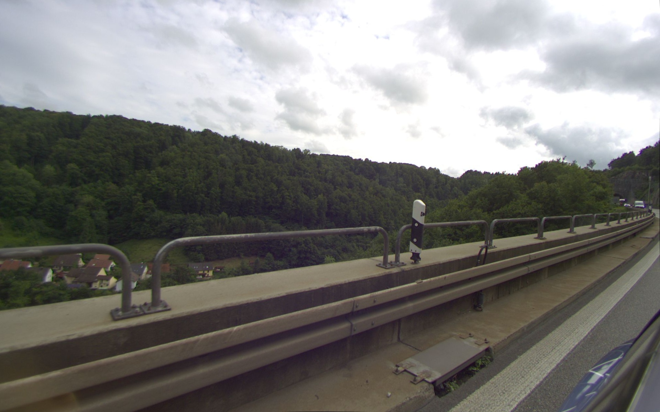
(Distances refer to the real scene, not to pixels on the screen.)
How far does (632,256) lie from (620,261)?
1363mm

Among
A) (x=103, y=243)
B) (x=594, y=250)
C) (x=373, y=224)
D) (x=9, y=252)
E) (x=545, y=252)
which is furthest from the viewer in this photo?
(x=594, y=250)

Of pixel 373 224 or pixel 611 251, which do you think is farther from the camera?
pixel 611 251

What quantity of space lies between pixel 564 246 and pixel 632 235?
35.6 feet

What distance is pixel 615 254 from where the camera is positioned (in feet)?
31.1

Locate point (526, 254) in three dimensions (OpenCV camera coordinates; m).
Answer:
(3.04, 0.77, 5.18)

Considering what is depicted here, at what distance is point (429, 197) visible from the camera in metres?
3.58

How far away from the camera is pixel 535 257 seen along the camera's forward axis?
17.9 ft

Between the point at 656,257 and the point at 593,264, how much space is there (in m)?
4.14

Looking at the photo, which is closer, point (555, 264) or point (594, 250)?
point (555, 264)

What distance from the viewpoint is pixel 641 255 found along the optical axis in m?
10.2

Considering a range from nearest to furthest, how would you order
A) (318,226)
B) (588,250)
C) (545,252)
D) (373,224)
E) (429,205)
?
1. (318,226)
2. (373,224)
3. (429,205)
4. (545,252)
5. (588,250)

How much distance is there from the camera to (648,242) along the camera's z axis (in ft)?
42.6

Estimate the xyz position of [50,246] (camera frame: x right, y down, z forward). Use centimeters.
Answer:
(-135, 21, 168)

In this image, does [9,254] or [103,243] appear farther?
[103,243]

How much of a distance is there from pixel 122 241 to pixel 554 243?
24.2ft

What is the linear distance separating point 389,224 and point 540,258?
399 centimetres

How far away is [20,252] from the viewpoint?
5.28ft

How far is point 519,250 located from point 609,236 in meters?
6.34

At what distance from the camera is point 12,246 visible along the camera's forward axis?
1.60m

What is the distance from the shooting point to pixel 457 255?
79.5 meters

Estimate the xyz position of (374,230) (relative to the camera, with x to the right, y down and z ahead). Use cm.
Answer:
(48, 27, 339)

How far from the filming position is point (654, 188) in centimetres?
3573
